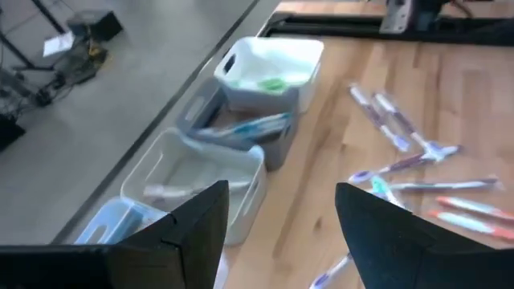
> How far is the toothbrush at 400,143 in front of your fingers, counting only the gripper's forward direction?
Approximately 33.8 cm.
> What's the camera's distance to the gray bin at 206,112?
Approximately 52.9 cm.
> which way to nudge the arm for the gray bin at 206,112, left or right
Left.
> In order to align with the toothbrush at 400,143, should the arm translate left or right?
Right.
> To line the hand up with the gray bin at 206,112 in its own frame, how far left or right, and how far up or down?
Left by 12.0 cm, then down by 5.8 cm.
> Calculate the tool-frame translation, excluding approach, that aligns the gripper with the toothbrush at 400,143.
Right by 23.9 cm, then down by 9.3 cm.
